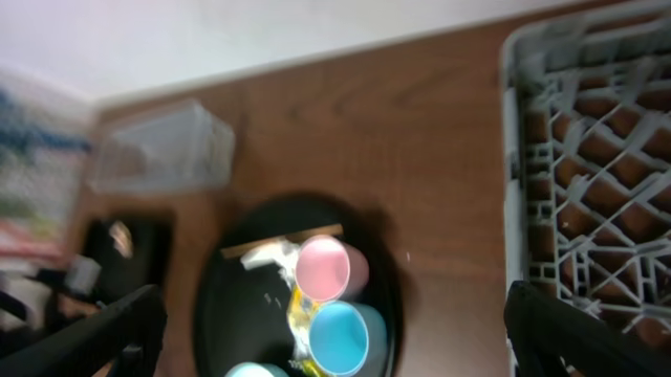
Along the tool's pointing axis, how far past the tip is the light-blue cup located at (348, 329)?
10.1 in
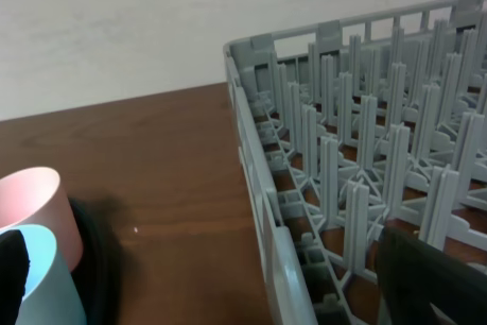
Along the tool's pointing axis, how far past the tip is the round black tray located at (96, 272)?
5.4 in
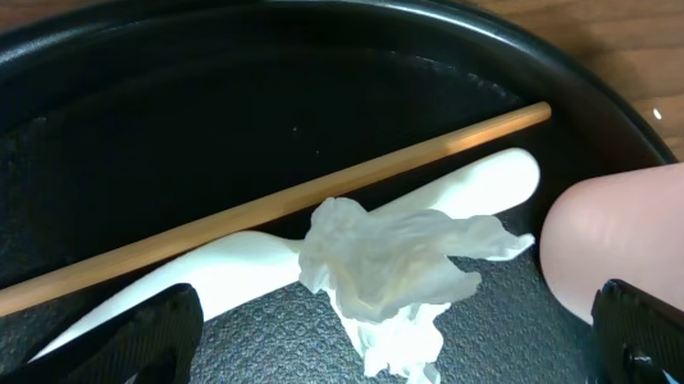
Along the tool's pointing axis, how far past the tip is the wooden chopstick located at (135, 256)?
0.9 in
